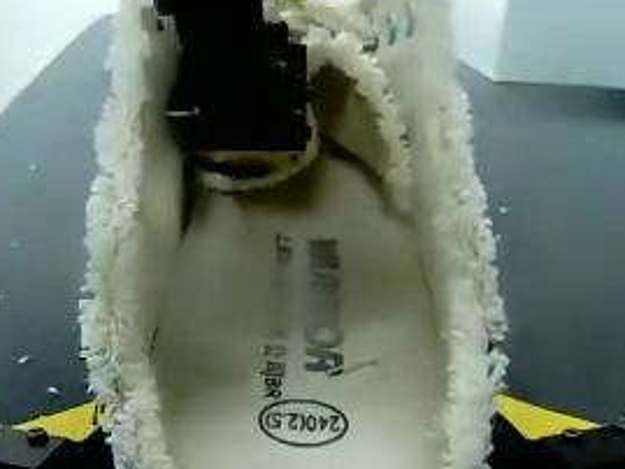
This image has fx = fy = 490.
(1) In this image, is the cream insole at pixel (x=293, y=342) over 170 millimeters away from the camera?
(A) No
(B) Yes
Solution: A
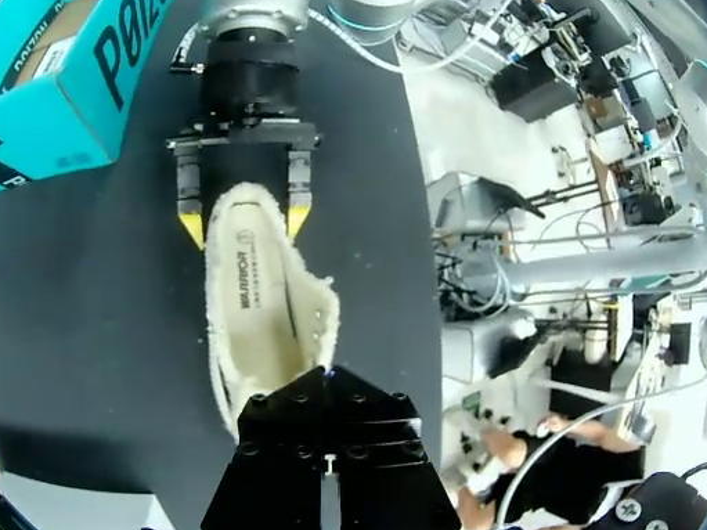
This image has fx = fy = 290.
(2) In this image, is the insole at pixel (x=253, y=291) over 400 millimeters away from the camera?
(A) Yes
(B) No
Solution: B
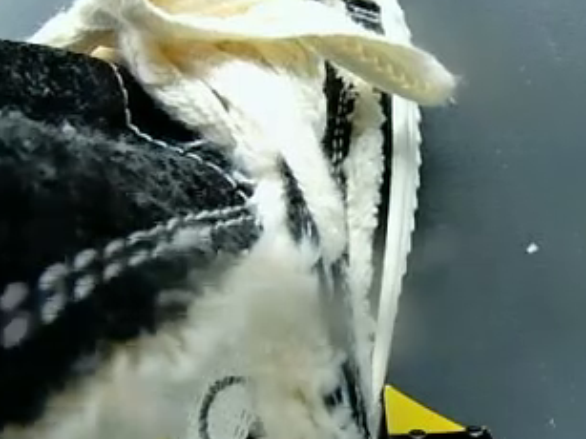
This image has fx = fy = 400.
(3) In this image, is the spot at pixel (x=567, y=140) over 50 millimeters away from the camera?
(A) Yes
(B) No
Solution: A
